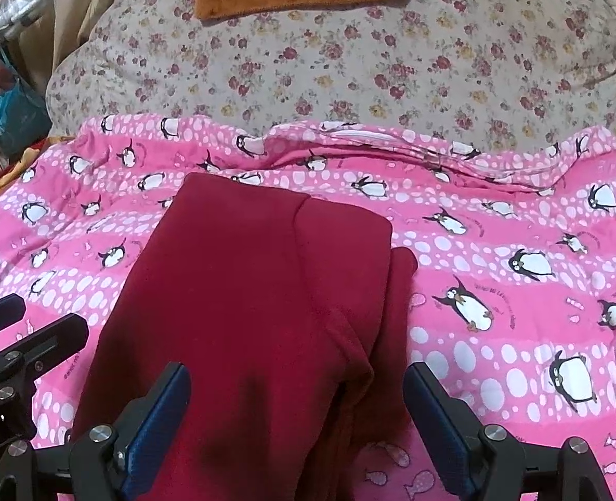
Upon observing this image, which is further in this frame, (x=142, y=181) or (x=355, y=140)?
(x=142, y=181)

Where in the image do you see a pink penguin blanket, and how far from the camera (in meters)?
(523, 236), 0.329 meters

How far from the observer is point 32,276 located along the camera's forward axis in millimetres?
345

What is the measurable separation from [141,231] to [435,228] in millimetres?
363

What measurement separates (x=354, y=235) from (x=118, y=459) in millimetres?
199

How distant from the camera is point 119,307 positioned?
19.1cm

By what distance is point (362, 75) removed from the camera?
1.541ft

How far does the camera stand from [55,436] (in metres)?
0.17

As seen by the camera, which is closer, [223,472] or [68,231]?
[223,472]

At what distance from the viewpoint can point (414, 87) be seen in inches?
17.95

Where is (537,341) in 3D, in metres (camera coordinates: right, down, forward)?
(0.189, 0.067, 0.205)

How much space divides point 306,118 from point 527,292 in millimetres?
411

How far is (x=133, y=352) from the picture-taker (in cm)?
17.0

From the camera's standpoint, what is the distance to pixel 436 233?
1.091ft

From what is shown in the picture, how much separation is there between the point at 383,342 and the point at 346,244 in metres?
0.07

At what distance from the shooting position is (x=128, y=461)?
5.6cm

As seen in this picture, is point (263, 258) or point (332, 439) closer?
point (332, 439)

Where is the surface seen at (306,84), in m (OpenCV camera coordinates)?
(0.001, -0.282, 0.493)
